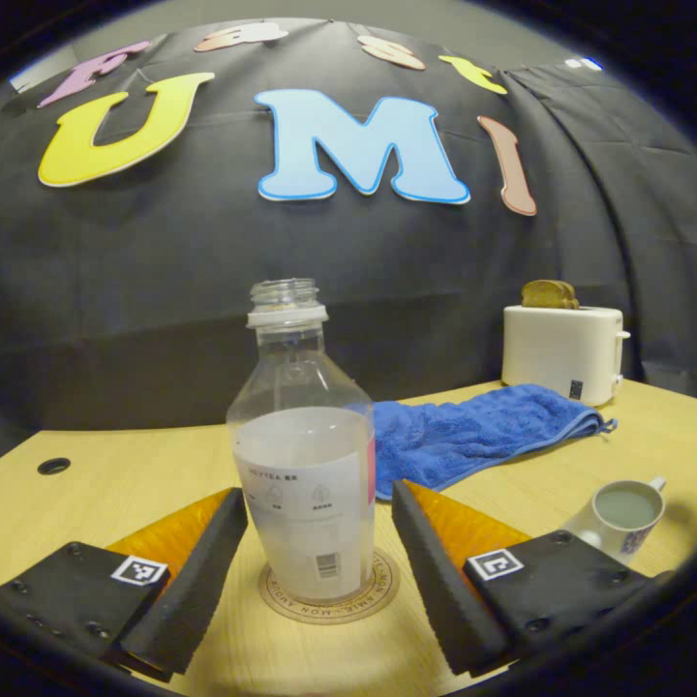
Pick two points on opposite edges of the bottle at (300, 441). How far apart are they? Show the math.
Real span ≈ 5.6 cm
Edge pixels: (233, 445), (373, 438)
Span in the image = sqrt((373 - 233)^2 + (445 - 438)^2) = 140 px
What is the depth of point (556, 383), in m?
0.421
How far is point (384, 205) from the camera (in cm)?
47.8
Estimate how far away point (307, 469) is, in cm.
10.7
